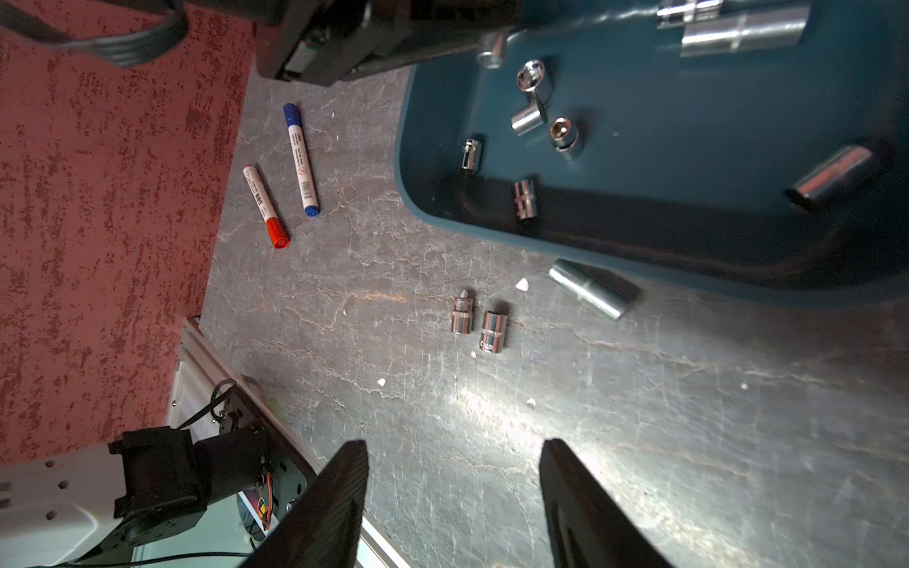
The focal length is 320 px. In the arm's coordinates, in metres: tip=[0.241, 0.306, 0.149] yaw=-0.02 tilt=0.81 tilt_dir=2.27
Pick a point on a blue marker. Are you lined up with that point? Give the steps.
Blue marker: pixel (291, 113)
Where the gripper would land if lowered straight down: (569, 383)
Gap right in the picture ≈ -0.310 m
Gap up in the picture ≈ 0.269 m
Picture right, in the arm's axes = (cos(yaw), sin(yaw)) = (cos(-0.02), sin(-0.02)) = (1.000, -0.020)
Picture up, in the arm's axes = (-sin(yaw), cos(yaw)) = (0.020, 1.000)
Move = gap right × picture right + gap up × picture up = -0.310 × (1.000, -0.020) + 0.269 × (0.020, 1.000) = (-0.305, 0.275) m
New position = tip + move = (0.241, 0.306) + (-0.305, 0.275) = (-0.064, 0.581) m
Length of the move = √((-0.305)² + 0.275²) = 0.411 m
Lined up (within 0.02 m)? 0.411 ≥ 0.02, so no
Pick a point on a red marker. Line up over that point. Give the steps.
Red marker: pixel (276, 231)
Where the gripper would land if lowered straight down: (569, 383)
Gap right in the picture ≈ -0.335 m
Gap up in the picture ≈ 0.135 m
Picture right, in the arm's axes = (cos(yaw), sin(yaw)) = (cos(-0.02), sin(-0.02)) = (1.000, -0.020)
Picture up, in the arm's axes = (-sin(yaw), cos(yaw)) = (0.020, 1.000)
Move = gap right × picture right + gap up × picture up = -0.335 × (1.000, -0.020) + 0.135 × (0.020, 1.000) = (-0.332, 0.142) m
New position = tip + move = (0.241, 0.306) + (-0.332, 0.142) = (-0.091, 0.448) m
Length of the move = √((-0.332)² + 0.142²) = 0.361 m
Already lined up (within 0.02 m)? 0.361 ≥ 0.02, so no
